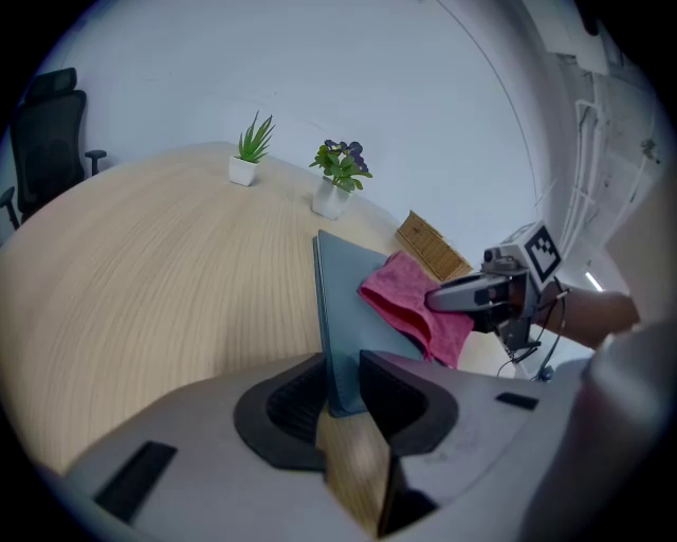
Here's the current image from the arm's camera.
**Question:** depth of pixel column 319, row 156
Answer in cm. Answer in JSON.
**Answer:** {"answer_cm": 24.7}

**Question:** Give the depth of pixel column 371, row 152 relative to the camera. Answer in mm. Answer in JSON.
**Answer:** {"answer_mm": 760}

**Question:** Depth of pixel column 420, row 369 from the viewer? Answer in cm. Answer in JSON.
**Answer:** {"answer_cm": 6.8}

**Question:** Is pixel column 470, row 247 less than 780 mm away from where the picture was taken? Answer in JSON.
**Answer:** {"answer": false}

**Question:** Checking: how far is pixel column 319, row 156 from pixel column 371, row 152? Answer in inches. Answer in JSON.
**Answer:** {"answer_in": 28.1}

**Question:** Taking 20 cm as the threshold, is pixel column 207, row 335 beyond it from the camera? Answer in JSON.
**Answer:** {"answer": false}

